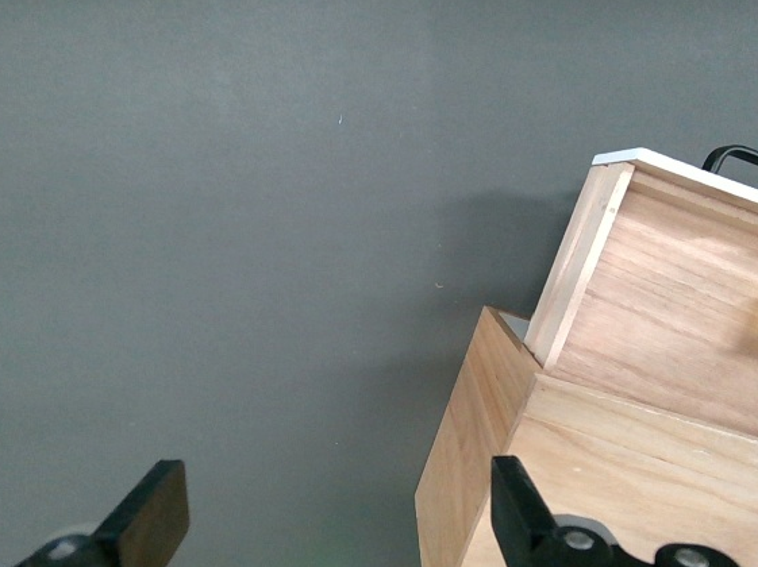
Moving straight along its axis, the tool tip reaches the level of the black handle @ <741, 153> after 27.5 cm.
You point straight at the black handle @ <741, 153> after moving 30.9 cm to the right and 15.4 cm up.
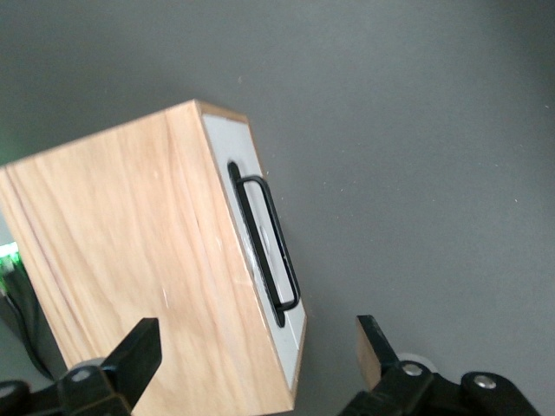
Moving straight along its axis, the tool tip reaches the level of the black handle @ <280, 308> after 22.7 cm.
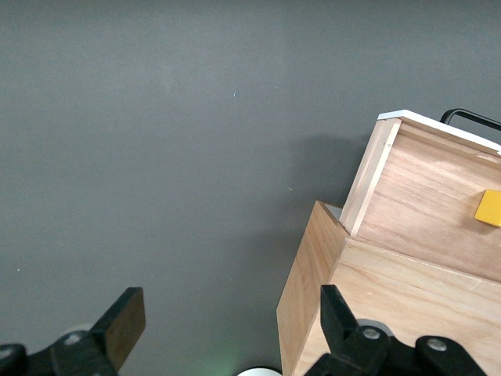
Moving straight along its axis, the tool tip reaches the level of the black handle @ <462, 113> after 28.1 cm.
